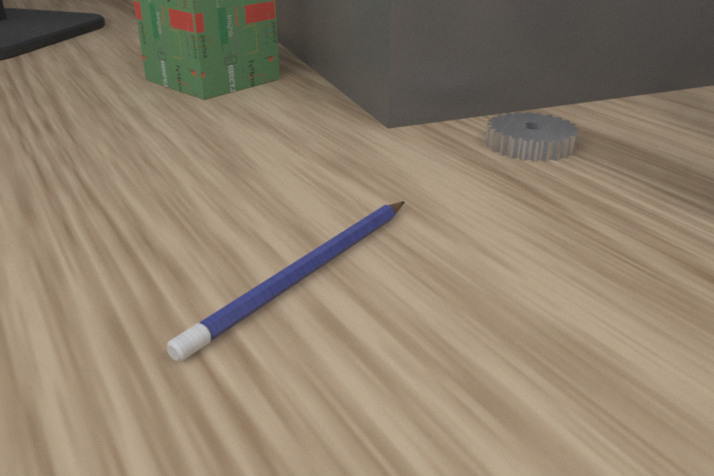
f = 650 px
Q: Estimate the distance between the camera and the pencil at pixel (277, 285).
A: Approx. 23.3 cm
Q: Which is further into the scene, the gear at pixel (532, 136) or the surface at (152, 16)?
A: The surface at (152, 16)
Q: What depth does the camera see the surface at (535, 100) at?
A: Approx. 42.5 cm
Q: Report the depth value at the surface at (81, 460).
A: Approx. 17.1 cm
